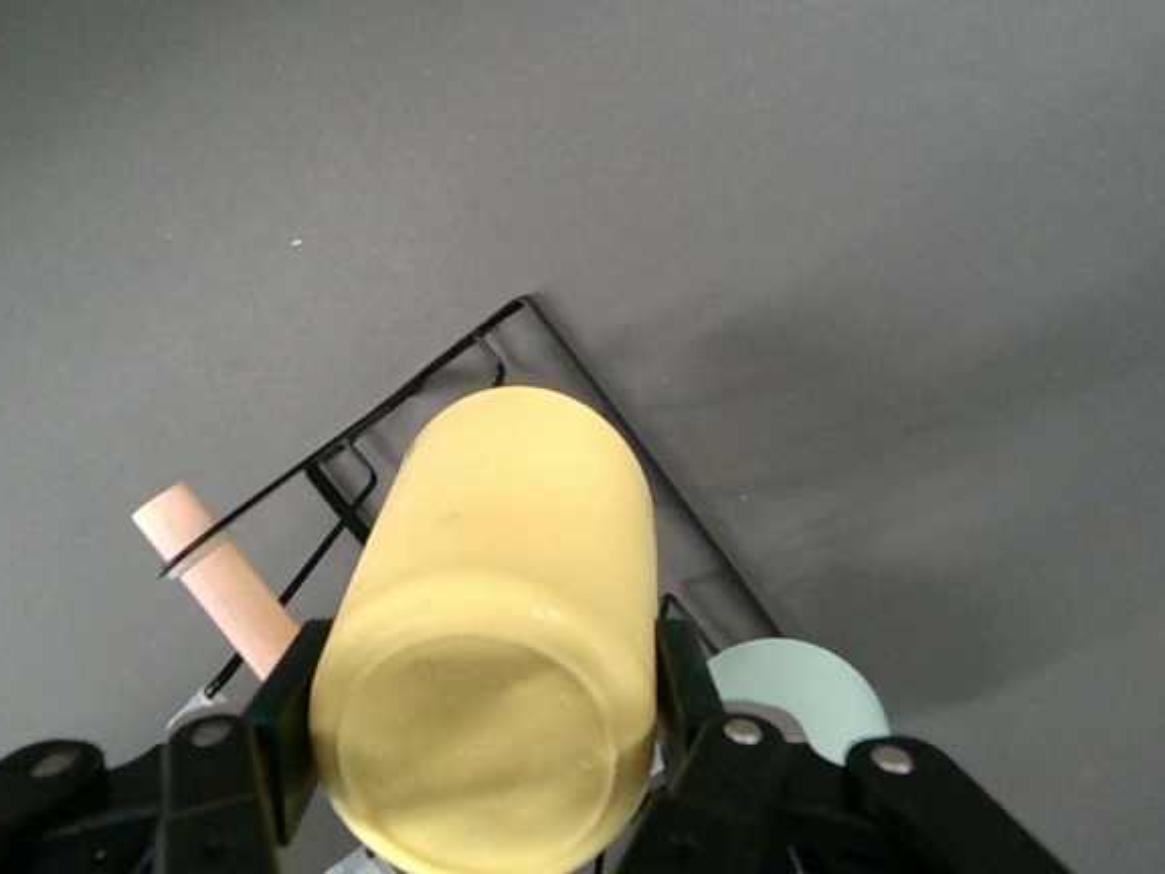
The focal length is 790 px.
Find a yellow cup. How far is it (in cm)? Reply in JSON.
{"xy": [480, 713], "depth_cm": 12.5}
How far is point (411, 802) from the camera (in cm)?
12.9
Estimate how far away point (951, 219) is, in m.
0.302
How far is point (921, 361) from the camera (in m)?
0.315
